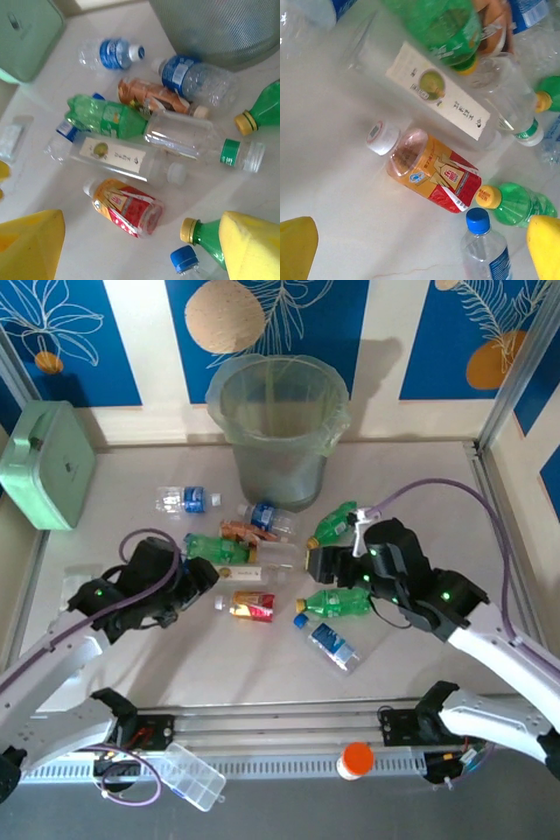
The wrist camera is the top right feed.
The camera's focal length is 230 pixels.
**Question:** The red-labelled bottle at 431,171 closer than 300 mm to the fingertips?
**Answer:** Yep

